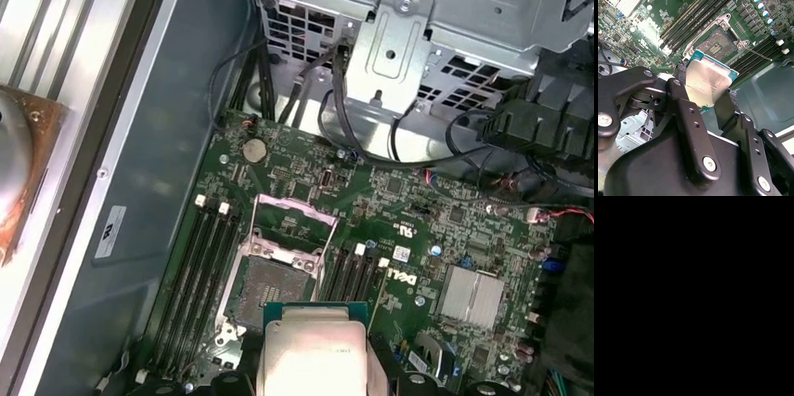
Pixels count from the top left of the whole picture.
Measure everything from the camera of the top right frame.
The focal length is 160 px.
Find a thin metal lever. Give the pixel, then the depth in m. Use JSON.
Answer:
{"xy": [757, 52], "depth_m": 0.289}

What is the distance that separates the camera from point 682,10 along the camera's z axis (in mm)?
252

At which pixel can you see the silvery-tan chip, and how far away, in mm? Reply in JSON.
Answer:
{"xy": [709, 80], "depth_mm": 145}

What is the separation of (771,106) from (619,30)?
275 millimetres

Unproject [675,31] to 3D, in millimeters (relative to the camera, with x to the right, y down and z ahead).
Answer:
(-34, -110, 266)

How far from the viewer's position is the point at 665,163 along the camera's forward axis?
0.061 metres

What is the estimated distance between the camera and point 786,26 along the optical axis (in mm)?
265

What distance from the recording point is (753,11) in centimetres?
25.1

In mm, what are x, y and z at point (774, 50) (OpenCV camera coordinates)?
(138, -83, 285)

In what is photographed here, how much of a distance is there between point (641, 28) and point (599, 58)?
3.95 inches

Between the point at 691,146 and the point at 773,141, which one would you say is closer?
the point at 691,146

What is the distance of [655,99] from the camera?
4.13 inches

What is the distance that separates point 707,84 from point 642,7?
19.0 cm

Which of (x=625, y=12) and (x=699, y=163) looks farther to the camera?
(x=625, y=12)

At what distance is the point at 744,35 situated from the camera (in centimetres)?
27.3

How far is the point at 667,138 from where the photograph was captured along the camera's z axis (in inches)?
2.84

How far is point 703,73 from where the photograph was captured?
0.462ft

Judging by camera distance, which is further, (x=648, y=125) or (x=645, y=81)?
(x=648, y=125)

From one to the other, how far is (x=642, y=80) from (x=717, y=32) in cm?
21.1
